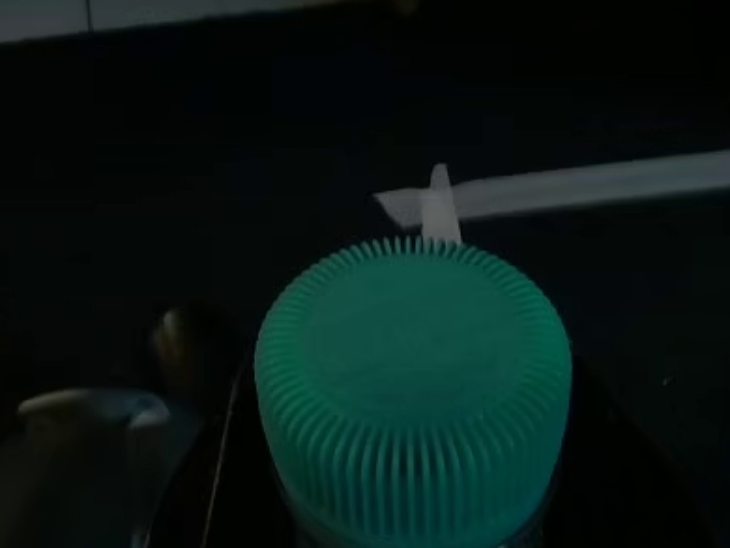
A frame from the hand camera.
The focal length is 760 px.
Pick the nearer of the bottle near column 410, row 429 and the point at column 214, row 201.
the bottle near column 410, row 429
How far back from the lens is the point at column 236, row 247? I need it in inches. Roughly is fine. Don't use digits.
twenty-three inches
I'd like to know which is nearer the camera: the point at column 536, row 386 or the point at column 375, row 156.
the point at column 536, row 386
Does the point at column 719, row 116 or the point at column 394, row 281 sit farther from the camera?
the point at column 719, row 116
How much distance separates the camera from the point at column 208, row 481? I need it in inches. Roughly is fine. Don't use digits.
three inches
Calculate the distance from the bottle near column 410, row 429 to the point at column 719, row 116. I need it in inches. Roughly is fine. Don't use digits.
twenty-five inches
